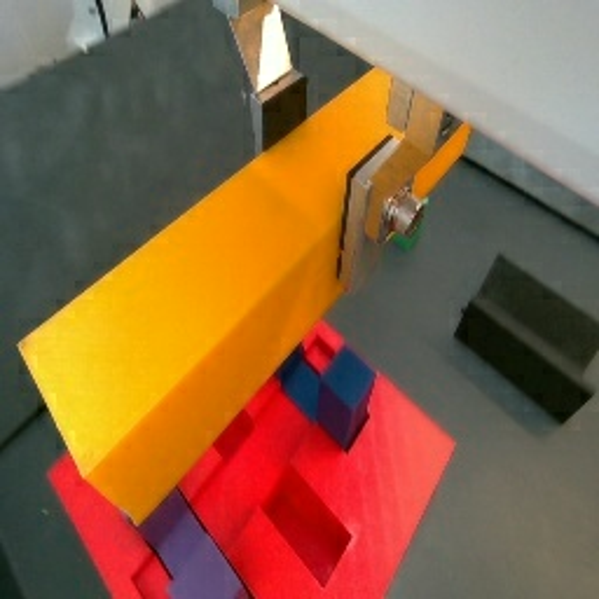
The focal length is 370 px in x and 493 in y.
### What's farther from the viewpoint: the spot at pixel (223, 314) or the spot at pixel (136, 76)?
spot at pixel (136, 76)

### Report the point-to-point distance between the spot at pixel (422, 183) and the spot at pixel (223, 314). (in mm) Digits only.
125

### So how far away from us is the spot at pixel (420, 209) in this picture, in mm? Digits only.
122

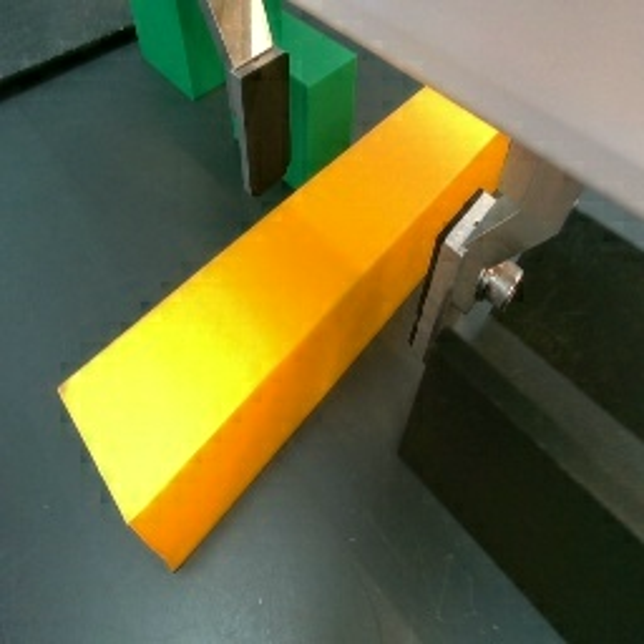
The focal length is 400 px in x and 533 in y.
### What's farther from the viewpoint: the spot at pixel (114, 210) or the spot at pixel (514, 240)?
spot at pixel (114, 210)

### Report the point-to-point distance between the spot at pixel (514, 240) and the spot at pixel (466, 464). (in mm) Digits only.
46

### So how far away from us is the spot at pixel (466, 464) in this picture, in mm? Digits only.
106

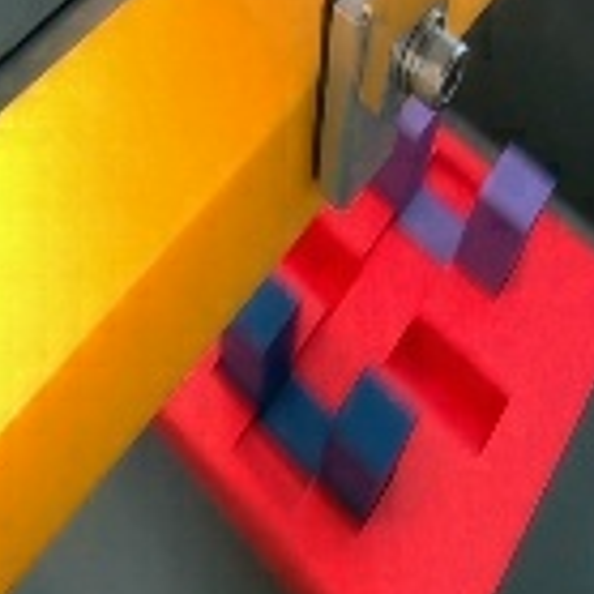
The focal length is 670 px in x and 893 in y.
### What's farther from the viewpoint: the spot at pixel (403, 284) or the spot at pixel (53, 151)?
spot at pixel (403, 284)

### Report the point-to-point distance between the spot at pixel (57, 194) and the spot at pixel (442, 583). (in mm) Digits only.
286

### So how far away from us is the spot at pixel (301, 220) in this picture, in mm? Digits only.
150

